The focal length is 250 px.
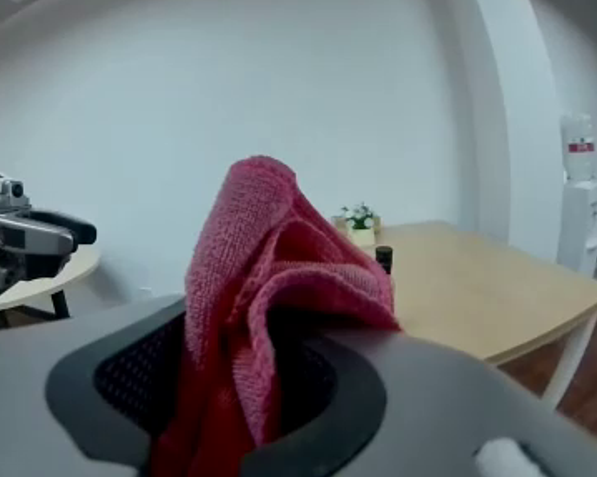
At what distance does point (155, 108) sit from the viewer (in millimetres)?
1093

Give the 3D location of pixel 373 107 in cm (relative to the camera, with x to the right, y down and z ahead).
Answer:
(42.6, -66.0, 123.5)

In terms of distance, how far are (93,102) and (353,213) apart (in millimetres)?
1595

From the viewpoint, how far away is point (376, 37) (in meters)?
1.12

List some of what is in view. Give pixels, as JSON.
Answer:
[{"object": "cloth", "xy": [268, 251]}]

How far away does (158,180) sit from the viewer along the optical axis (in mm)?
1217

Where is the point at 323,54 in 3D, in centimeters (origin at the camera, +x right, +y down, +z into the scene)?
(18.6, -93.9, 112.1)

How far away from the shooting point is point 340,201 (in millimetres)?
1361

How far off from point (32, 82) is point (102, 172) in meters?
0.98

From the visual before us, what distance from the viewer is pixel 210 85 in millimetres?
1098

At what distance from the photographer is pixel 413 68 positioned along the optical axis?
119.7cm

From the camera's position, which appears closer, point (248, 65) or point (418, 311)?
point (418, 311)

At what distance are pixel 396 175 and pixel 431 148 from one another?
259 millimetres

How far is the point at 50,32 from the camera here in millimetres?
781

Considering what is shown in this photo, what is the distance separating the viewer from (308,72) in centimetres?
114.2

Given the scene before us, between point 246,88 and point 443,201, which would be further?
point 443,201

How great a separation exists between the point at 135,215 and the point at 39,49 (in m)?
1.51
